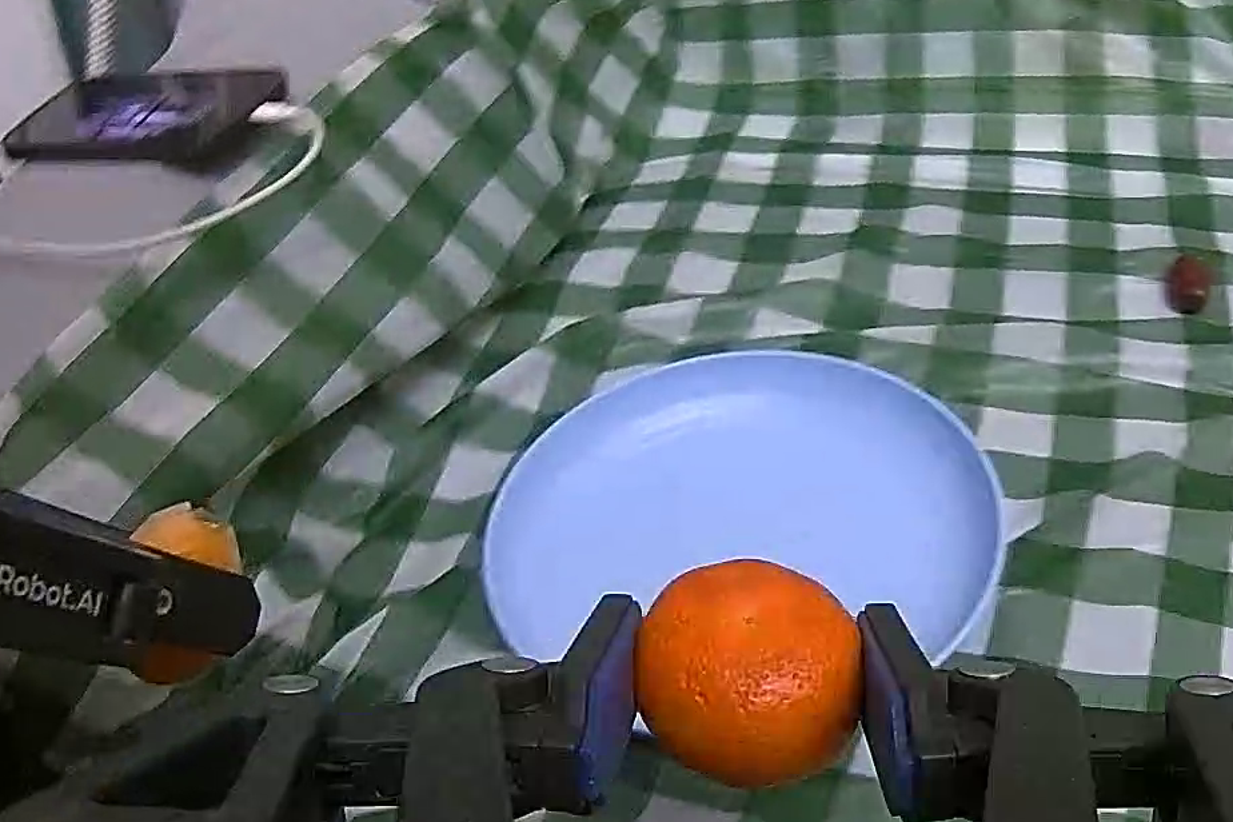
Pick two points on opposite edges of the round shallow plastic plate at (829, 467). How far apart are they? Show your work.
True size ≈ 20.2 cm
Opposite edges: (492, 507), (1000, 503)
Size in the image = √((1000 − 492)² + (507 − 503)²) = 508 px
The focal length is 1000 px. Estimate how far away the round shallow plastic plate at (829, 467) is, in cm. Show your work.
Depth = focal length × true size ÷ size in the image = 1000 × 20.2 ÷ 508 = 39.8 cm
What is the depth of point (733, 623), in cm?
13.1
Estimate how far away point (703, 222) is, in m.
0.593
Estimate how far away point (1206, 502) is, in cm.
38.7
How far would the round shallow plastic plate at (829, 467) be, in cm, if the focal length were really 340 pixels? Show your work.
Depth = focal length × true size ÷ size in the image = 340 × 20.2 ÷ 508 = 13.5 cm
